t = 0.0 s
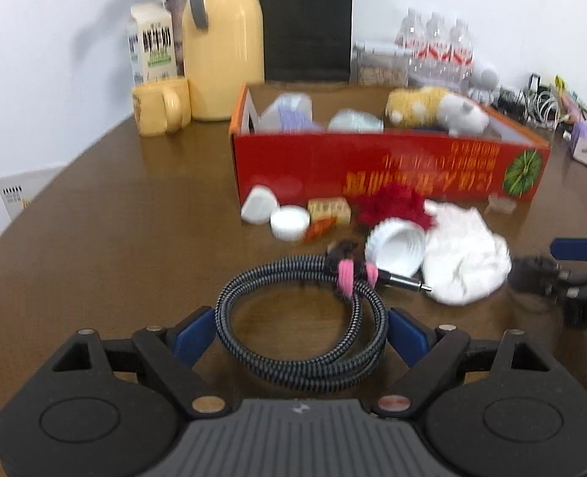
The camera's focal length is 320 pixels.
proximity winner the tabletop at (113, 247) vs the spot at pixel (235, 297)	The spot at pixel (235, 297).
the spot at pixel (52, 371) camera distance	6.4 centimetres.
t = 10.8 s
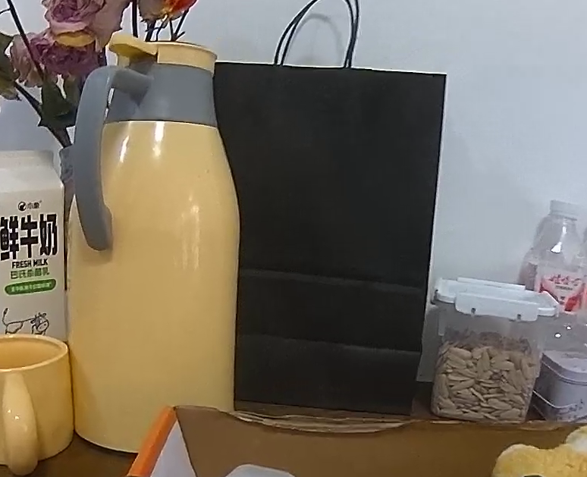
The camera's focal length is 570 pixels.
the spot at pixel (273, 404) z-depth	53.0 centimetres.
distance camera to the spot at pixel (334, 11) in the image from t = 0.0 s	48.9 centimetres.
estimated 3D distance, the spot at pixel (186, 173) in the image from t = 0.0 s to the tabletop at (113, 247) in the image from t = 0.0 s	13.0 centimetres.
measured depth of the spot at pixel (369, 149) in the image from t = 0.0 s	23.3 centimetres.
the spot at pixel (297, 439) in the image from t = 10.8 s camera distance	32.8 centimetres.
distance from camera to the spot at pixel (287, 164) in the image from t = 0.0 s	23.7 centimetres.
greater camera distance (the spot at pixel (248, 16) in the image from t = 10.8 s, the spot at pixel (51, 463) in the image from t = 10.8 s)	The spot at pixel (248, 16) in the image from t = 10.8 s.
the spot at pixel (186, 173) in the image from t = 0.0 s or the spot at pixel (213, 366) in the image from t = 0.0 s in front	The spot at pixel (213, 366) in the image from t = 0.0 s.
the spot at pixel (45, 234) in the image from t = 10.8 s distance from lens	49.3 centimetres.
